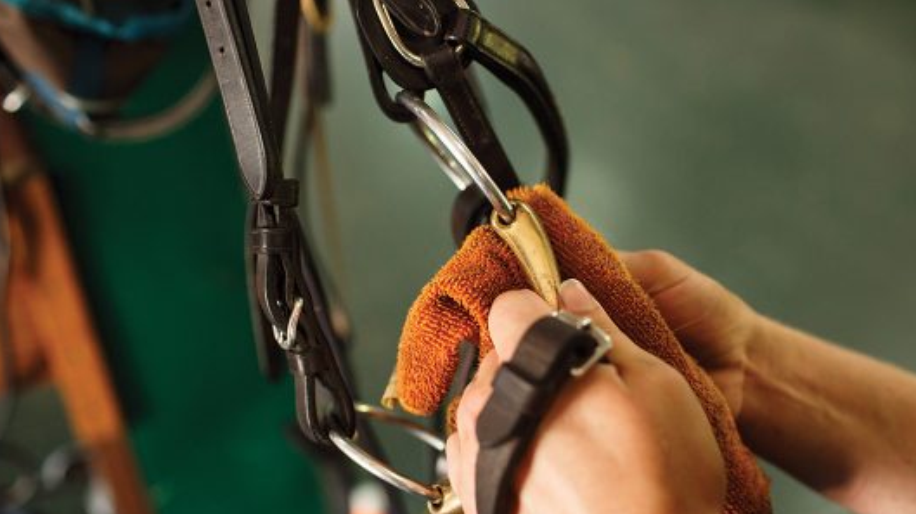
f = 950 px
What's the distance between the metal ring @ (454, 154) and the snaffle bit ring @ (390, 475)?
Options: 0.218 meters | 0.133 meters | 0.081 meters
0.133 meters
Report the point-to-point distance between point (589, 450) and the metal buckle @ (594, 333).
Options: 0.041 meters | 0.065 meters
0.041 meters
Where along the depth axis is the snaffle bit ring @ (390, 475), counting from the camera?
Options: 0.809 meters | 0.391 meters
0.391 meters
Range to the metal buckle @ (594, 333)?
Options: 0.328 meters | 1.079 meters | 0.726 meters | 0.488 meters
0.328 meters
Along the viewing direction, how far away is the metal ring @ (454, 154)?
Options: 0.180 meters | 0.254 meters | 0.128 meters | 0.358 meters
0.358 meters
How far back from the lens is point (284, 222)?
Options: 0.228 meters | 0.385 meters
0.385 meters
